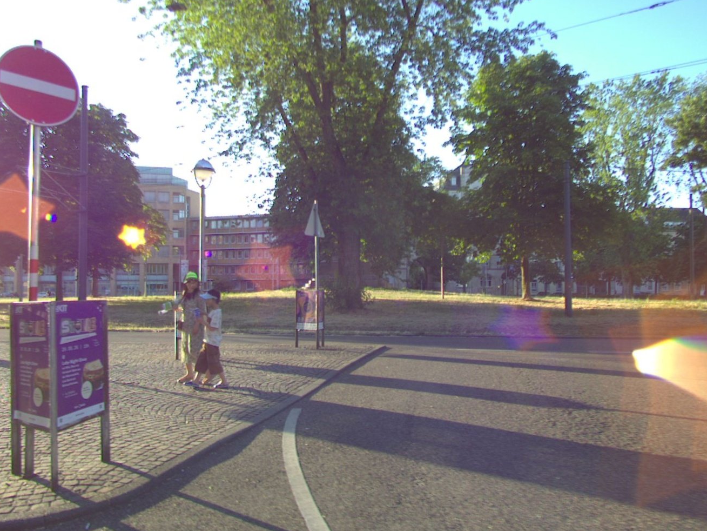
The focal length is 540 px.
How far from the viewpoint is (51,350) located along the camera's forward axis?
12.1m

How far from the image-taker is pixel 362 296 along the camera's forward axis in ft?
80.4

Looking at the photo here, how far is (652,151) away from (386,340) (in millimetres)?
55797

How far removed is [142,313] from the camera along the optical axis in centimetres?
2651

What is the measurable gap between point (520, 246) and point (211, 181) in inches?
890

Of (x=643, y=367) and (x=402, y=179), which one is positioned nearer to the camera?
(x=643, y=367)

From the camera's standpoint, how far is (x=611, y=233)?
32262 millimetres

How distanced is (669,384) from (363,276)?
17.6 metres

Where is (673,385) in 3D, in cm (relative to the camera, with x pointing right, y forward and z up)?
(436, 760, -159)

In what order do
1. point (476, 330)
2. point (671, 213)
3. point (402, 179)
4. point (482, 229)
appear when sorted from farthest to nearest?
point (671, 213), point (482, 229), point (402, 179), point (476, 330)

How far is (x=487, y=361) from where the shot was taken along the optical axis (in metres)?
10.1

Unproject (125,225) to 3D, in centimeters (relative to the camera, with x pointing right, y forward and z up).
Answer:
(-1500, 3463, 258)

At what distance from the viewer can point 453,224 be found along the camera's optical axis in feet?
105

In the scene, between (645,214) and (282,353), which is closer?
(282,353)

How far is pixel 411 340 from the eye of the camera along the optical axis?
51.9 feet

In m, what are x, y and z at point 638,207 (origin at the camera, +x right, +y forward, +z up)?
(28.64, 56.31, 5.69)

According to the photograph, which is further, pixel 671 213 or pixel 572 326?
pixel 671 213

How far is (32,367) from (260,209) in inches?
663

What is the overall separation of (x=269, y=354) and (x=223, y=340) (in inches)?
142

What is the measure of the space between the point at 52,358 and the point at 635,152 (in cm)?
5298

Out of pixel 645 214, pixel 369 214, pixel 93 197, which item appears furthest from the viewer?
pixel 645 214

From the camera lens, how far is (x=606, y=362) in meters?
10.1

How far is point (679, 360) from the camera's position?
34.8 ft
